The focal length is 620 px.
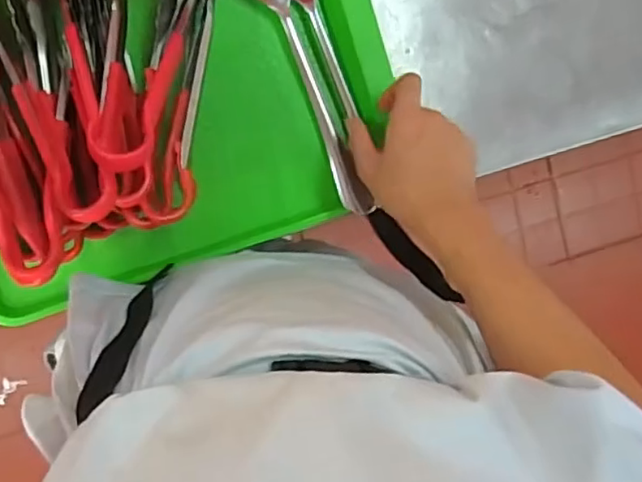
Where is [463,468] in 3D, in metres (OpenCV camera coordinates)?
(0.062, 0.100, 0.289)

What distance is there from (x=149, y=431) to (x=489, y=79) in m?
0.467

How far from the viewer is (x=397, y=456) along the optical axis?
0.940ft

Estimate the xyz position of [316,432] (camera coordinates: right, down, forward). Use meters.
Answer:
(-0.003, 0.085, 0.285)

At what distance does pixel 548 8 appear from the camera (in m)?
0.596

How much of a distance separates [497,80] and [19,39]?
42.6 centimetres

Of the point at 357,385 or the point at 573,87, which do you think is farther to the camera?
the point at 573,87

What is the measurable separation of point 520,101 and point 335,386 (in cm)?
41.0

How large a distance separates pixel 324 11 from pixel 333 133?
10.6 cm

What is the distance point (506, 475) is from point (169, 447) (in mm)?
149

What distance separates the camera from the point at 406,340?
393mm

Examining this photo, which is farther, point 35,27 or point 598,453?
point 35,27

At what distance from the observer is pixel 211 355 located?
1.162 feet

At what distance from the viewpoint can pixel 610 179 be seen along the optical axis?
1481mm

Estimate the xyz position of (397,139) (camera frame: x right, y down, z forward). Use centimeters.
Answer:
(5.7, -8.0, 48.3)

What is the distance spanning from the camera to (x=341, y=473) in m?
0.271

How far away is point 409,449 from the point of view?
29.1 centimetres

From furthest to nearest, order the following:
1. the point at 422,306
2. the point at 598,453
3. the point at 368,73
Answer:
1. the point at 368,73
2. the point at 422,306
3. the point at 598,453

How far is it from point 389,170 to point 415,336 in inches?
5.24

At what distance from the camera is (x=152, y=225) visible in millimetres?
476

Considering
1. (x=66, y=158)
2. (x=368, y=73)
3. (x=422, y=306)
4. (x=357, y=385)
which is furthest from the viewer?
(x=368, y=73)

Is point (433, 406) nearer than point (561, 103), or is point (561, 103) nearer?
point (433, 406)

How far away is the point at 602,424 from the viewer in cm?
29.1
